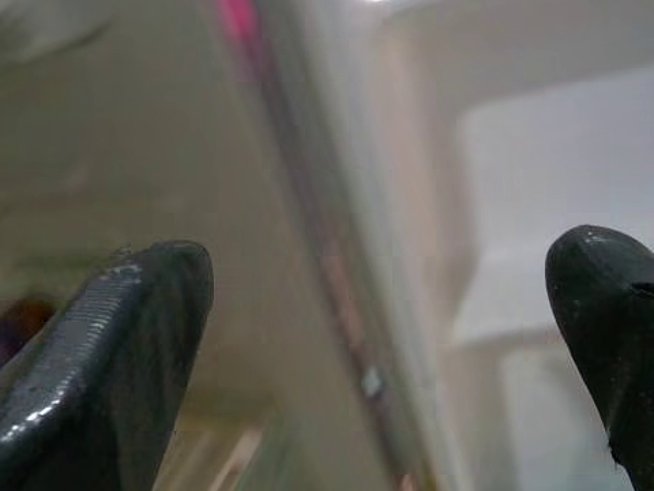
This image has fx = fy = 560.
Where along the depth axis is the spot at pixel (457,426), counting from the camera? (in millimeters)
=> 443 millimeters
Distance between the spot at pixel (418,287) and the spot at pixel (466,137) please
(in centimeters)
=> 10.1 centimeters
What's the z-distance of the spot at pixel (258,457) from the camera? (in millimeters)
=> 548 millimeters
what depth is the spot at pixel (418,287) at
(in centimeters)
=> 35.8 centimeters
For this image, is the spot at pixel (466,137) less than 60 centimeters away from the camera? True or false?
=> true
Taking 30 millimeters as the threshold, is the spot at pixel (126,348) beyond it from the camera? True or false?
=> true
